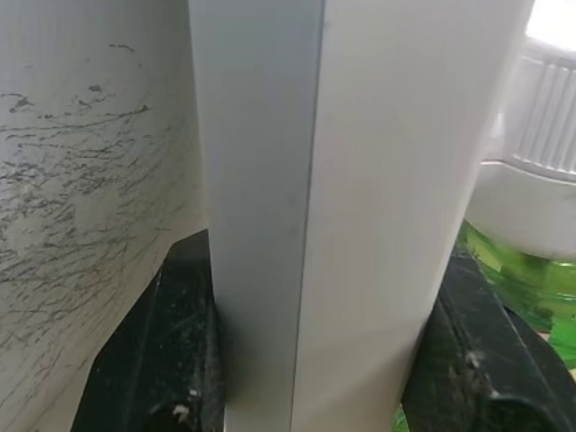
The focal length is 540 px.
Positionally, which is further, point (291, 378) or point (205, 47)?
point (291, 378)

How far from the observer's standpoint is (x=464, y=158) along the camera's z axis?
0.190 ft

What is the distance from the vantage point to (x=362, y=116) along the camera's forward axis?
0.054 meters

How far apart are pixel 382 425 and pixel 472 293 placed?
2.7 cm

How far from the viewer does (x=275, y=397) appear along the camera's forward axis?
0.076m

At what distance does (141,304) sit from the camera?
68 mm

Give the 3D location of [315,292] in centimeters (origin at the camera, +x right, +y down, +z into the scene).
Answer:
(0.3, 0.9, 6.3)

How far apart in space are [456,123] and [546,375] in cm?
3.0

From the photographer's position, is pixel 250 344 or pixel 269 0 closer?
pixel 269 0

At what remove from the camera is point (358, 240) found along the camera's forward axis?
5.9cm

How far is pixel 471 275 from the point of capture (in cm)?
7.2

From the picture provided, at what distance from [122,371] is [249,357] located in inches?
0.70

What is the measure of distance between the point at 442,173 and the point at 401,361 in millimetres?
27

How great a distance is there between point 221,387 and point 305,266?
0.023 meters

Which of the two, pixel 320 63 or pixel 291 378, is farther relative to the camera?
pixel 291 378

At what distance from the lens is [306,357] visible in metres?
0.070

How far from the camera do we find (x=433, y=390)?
68mm

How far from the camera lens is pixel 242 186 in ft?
0.189

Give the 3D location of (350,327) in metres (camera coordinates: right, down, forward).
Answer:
(0.007, 0.013, 0.066)

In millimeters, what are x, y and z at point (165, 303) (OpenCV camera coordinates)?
(-15, 11, 67)
